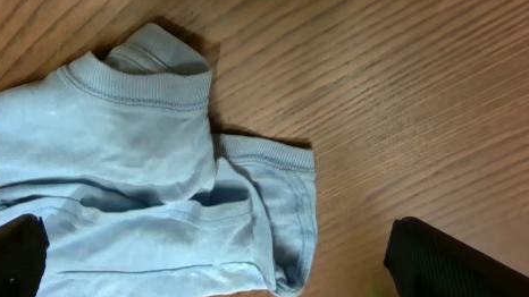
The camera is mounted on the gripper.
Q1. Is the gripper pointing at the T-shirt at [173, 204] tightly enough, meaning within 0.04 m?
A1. no

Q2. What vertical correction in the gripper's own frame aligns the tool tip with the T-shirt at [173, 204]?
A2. down 8.7 cm

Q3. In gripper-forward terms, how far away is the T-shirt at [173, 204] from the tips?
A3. 11.5 cm

